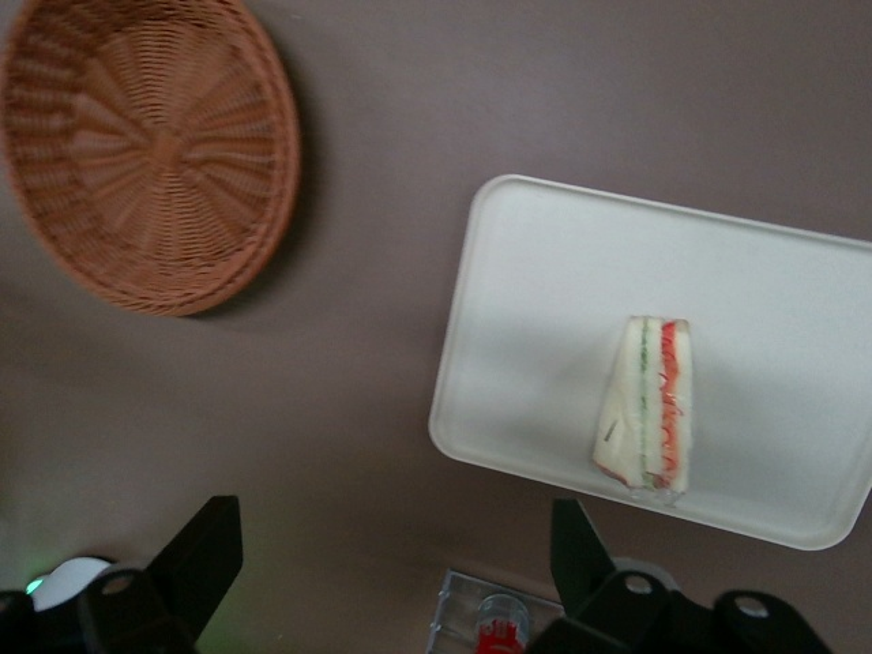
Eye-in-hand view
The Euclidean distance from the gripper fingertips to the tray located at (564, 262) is 332 mm.
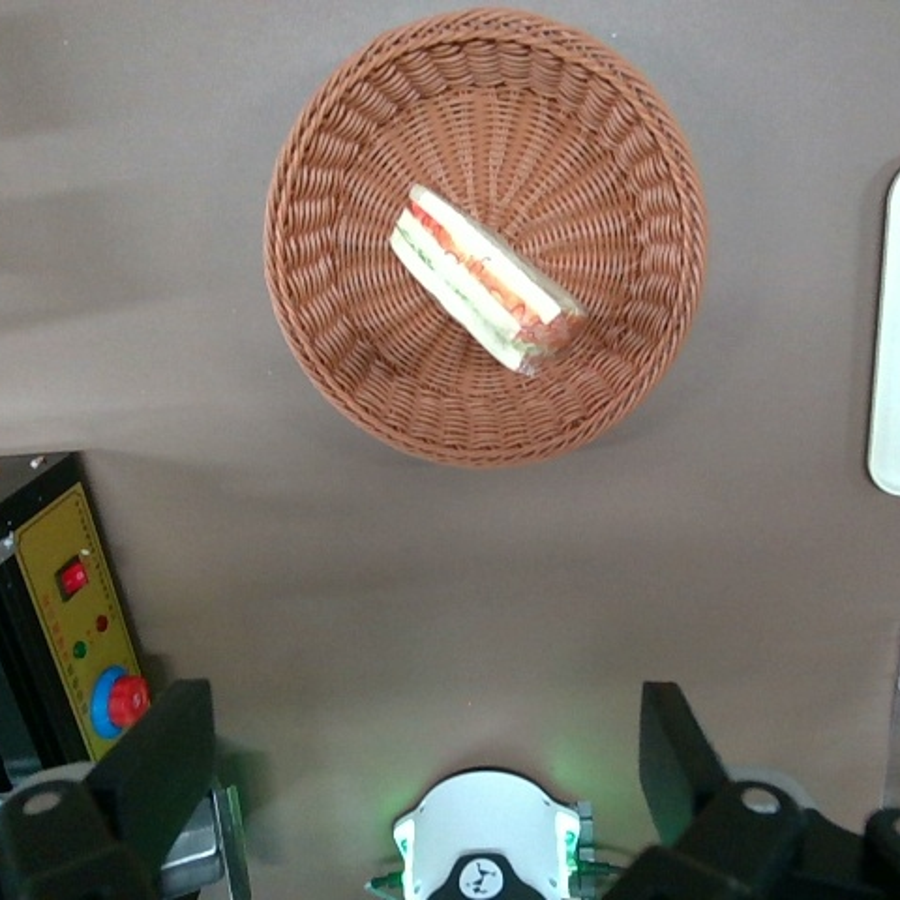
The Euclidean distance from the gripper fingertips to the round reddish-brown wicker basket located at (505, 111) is 430 mm.
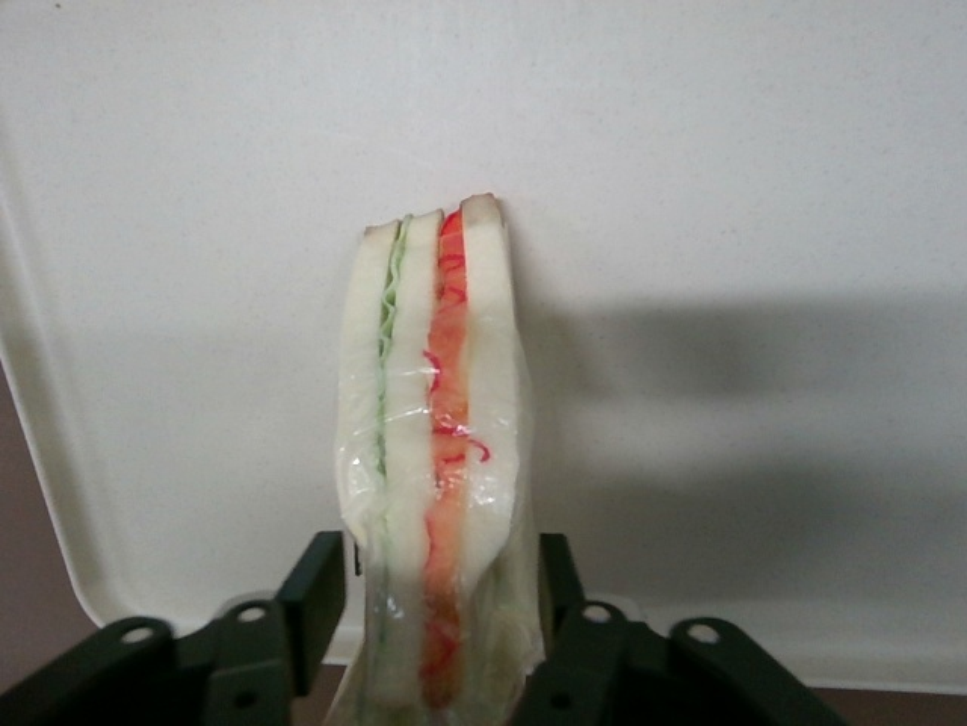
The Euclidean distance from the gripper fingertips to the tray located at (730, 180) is 140 mm.
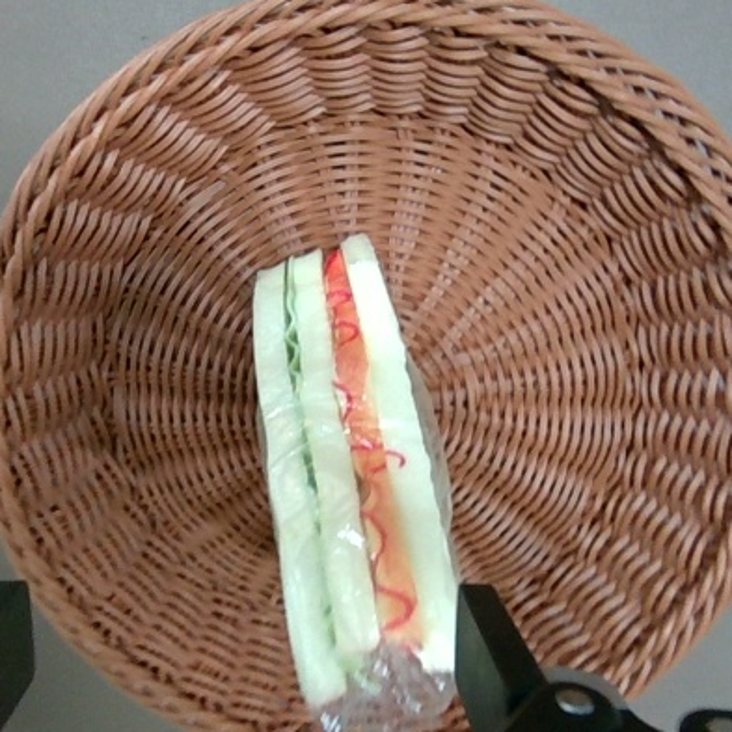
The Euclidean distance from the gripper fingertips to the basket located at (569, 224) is 192 mm.
